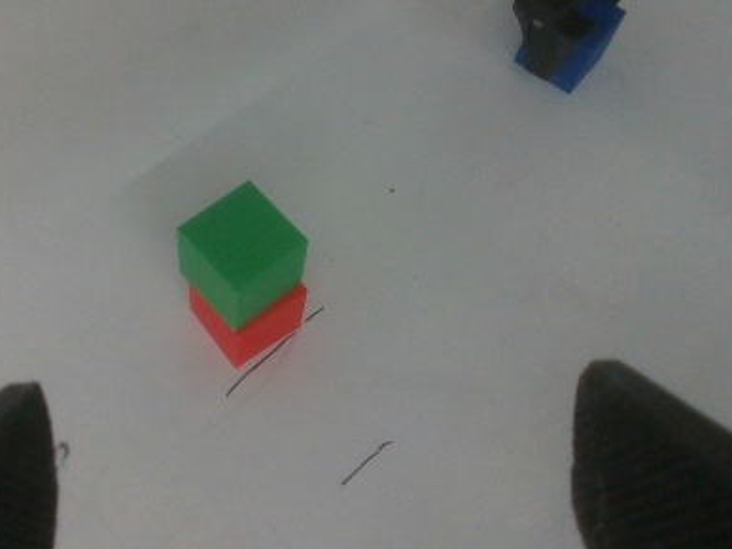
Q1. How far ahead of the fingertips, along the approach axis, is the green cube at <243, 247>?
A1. 29.2 centimeters

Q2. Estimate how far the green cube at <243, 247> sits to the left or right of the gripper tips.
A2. Left by 2.8 centimeters

